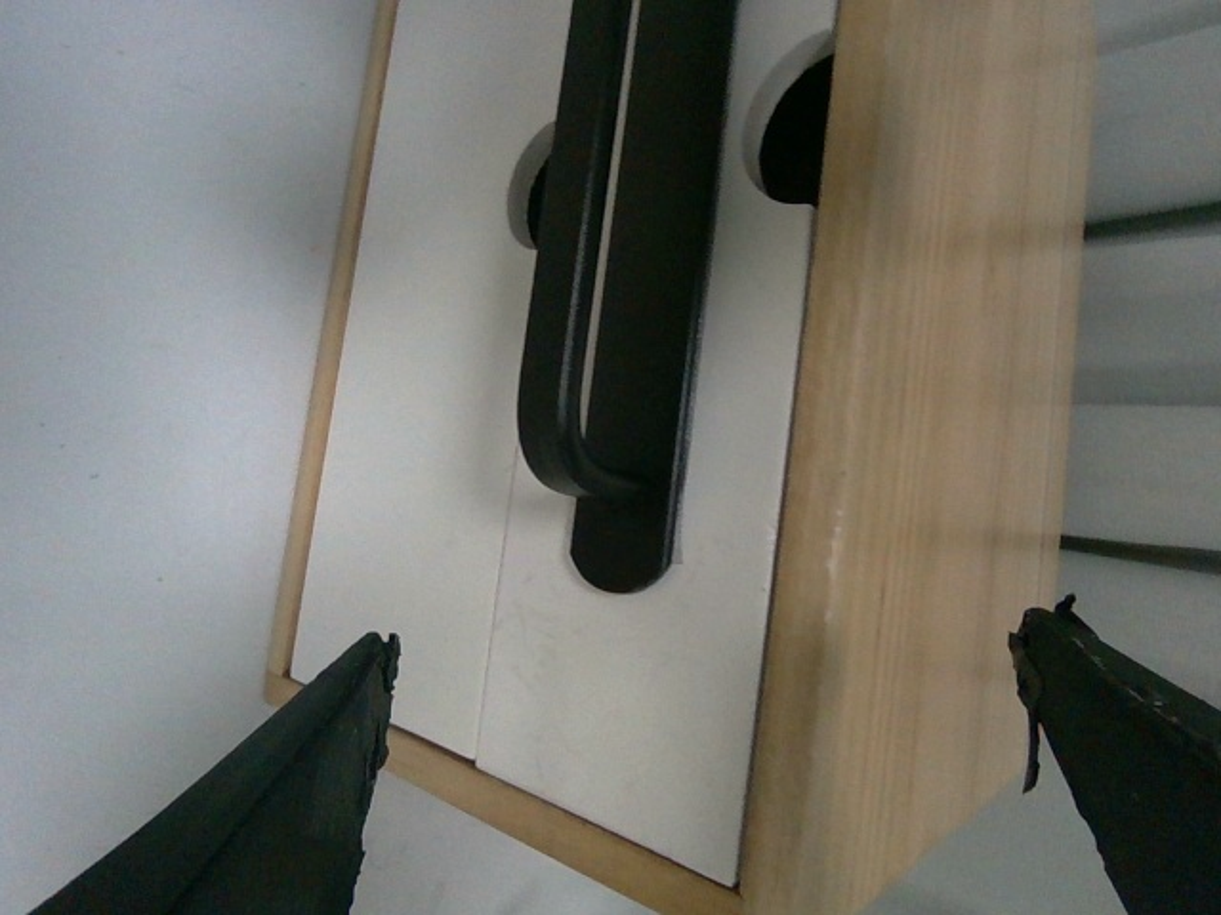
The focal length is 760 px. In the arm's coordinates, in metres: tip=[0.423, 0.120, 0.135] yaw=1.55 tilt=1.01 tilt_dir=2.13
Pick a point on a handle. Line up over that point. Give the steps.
Handle: at (630, 286)
Where the gripper would land: (64, 515)
Offset right in the image ≈ 0.053 m
Offset up in the image ≈ 0.059 m
Image right, in the arm's axes = (cos(yaw), sin(yaw)) = (cos(1.55), sin(1.55)) = (0.021, 1.000)
Image up, in the arm's axes = (-sin(yaw), cos(yaw)) = (-1.000, 0.021)
Move = offset right * image right + offset up * image up = 0.053 * (0.021, 1.000) + 0.059 * (-1.000, 0.021) = (-0.058, 0.054) m
New position = tip + move = (0.423, 0.120) + (-0.058, 0.054) = (0.365, 0.174) m
Distance to move = sqrt((-0.058)^2 + 0.054^2) = 0.079 m
Lined up already (within 0.02 m)? 0.079 >= 0.02, so no
